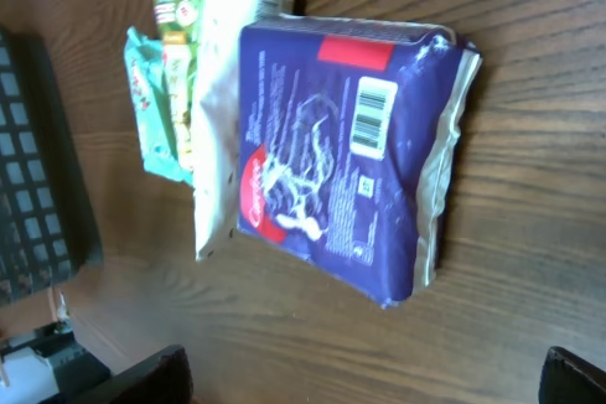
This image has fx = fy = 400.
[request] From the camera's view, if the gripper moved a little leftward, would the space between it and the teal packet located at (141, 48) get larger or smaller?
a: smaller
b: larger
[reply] a: smaller
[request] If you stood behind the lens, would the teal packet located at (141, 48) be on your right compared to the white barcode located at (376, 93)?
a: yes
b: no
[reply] b: no
